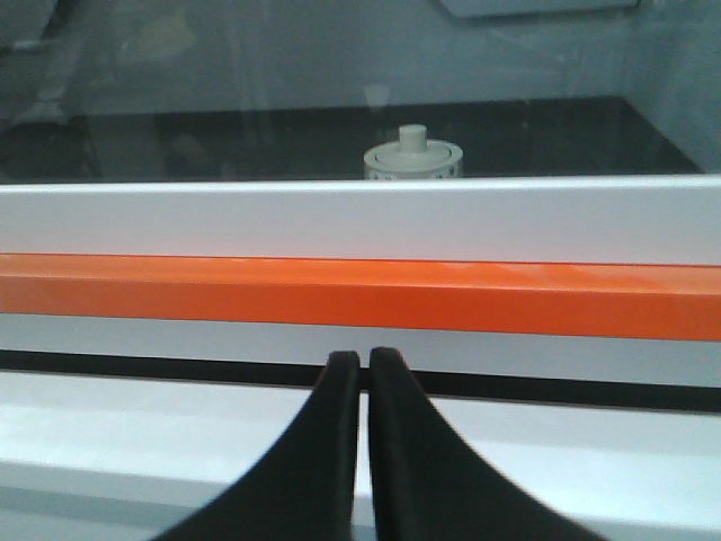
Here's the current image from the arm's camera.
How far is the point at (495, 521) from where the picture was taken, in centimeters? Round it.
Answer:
6 cm
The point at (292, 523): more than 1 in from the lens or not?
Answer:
yes
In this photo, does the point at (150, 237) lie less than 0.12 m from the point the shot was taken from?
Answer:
no
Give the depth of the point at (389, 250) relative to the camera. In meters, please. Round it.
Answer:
0.27 m
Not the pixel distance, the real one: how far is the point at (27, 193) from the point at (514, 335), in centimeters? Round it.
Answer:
26 cm
